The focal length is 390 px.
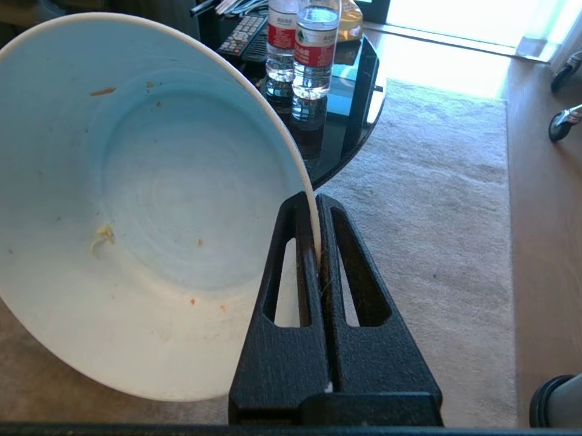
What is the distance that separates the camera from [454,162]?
50.45 inches

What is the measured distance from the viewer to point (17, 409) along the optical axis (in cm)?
72.0

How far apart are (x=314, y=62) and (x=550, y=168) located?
3.499 feet

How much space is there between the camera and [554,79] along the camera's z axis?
1.62 m

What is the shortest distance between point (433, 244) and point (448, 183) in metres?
0.27

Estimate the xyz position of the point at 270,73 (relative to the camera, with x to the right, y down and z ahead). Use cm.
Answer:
(-3.8, -25.9, 69.9)

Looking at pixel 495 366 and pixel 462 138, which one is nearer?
pixel 495 366

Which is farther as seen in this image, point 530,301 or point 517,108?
point 517,108

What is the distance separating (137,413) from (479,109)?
149.8cm

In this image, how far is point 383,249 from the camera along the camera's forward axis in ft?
3.34

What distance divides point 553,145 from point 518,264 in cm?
62.4

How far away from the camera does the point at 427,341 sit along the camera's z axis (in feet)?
2.81

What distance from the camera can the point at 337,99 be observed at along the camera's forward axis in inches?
27.24

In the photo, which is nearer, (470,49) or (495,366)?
(495,366)

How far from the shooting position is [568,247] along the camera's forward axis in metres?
1.07

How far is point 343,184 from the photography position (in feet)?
3.87

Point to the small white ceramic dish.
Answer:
(135, 205)

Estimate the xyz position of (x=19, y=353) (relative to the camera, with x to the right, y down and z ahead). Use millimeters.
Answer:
(-566, 282, 789)
